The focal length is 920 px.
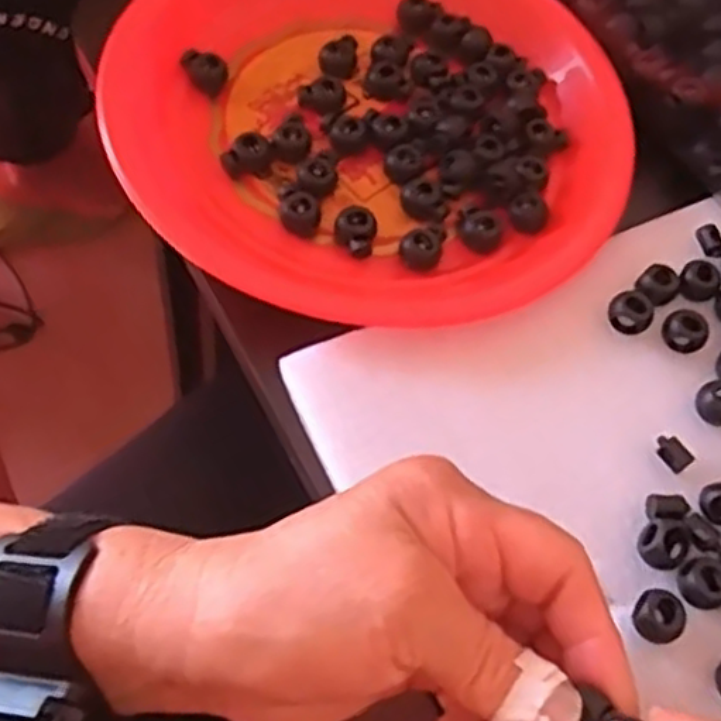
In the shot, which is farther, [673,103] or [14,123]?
[14,123]

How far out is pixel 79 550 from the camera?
0.902 ft

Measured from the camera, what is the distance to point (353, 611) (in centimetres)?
24.3

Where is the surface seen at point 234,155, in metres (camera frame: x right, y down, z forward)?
(-0.054, -0.088, 0.394)

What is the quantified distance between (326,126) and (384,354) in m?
0.116

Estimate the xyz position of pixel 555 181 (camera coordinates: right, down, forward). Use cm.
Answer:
(9.0, -8.3, 42.1)

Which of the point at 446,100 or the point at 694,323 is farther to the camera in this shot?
the point at 446,100

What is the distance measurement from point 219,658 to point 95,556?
0.169ft

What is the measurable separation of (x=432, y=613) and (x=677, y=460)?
0.146 meters

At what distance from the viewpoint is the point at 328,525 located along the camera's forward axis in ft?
0.851

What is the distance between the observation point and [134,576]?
0.267 metres

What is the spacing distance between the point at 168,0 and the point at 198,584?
0.278 meters

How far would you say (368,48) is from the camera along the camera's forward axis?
1.451 feet

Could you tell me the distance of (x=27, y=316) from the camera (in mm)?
1147

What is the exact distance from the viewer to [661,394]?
1.196 feet

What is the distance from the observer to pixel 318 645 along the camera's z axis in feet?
0.803

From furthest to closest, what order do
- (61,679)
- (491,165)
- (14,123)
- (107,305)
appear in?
(107,305)
(14,123)
(491,165)
(61,679)

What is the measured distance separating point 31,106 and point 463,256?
69.2 centimetres

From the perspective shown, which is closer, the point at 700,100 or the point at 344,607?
the point at 344,607

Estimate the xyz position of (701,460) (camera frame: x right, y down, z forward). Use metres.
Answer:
(0.130, 0.038, 0.351)

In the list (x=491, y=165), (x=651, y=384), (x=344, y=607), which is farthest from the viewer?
(x=491, y=165)

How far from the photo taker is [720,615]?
32.4 cm
